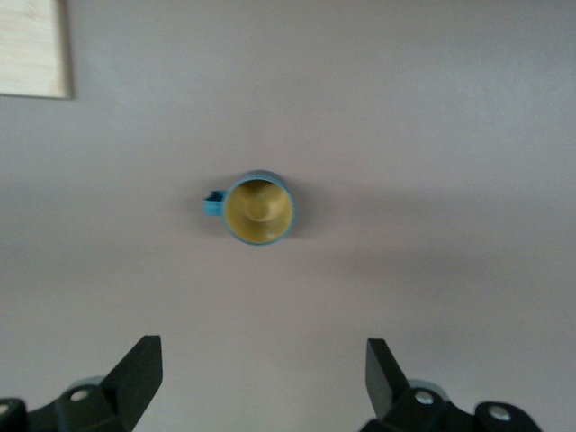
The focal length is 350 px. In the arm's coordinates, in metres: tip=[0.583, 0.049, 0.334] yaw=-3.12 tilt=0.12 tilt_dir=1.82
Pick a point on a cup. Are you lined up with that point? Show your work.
Cup: at (258, 211)
Spot straight below the gripper: (273, 205)
Error right in the picture ≈ -0.021 m
Error up in the picture ≈ -0.008 m
Picture right, in the arm's axes = (cos(yaw), sin(yaw)) = (cos(-3.12), sin(-3.12)) = (-1.000, -0.022)
Picture up, in the arm's axes = (-sin(yaw), cos(yaw)) = (0.022, -1.000)
Move = error right × picture right + error up × picture up = -0.021 × (-1.000, -0.022) + (-0.008) × (0.022, -1.000) = (0.021, 0.008) m
Target = tip + move = (0.583, 0.049) + (0.021, 0.008) = (0.604, 0.057) m
Distance to move = √(0.021² + 0.008²) = 0.022 m
Lined up (within 0.02 m)? 0.022 ≥ 0.02, so no
